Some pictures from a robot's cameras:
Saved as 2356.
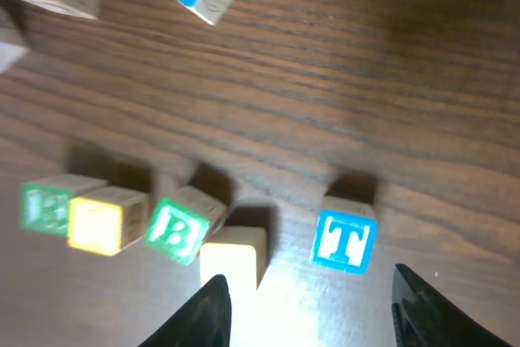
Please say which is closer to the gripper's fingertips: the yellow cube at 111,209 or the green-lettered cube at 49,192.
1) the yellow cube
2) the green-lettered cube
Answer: 1
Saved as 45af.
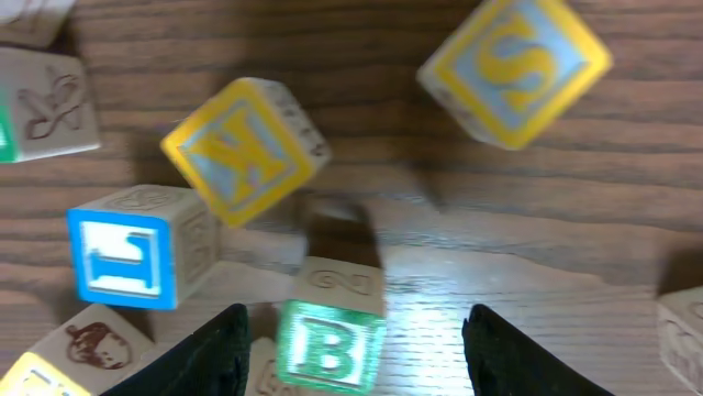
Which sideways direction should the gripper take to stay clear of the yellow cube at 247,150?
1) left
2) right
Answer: 2
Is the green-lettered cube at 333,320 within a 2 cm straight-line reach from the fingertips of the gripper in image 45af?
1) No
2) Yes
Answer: 2
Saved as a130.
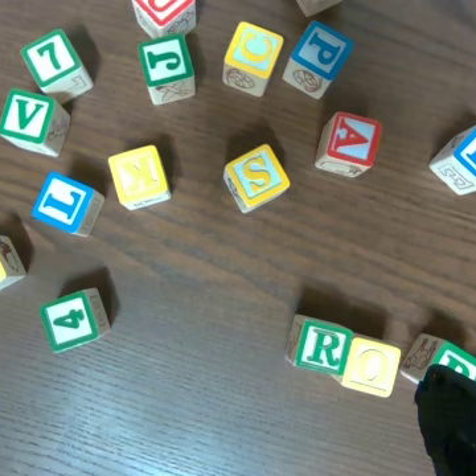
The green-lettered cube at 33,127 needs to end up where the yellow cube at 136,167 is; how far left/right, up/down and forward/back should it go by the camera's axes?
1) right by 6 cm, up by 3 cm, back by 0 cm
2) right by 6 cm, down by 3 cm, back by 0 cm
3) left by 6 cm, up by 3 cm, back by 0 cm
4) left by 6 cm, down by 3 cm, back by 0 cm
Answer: 2
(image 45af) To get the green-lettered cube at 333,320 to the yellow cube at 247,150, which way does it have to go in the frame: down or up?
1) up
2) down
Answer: 1
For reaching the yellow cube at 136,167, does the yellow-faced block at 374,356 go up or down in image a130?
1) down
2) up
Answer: 2
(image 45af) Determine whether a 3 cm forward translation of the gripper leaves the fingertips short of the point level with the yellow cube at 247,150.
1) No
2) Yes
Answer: 1
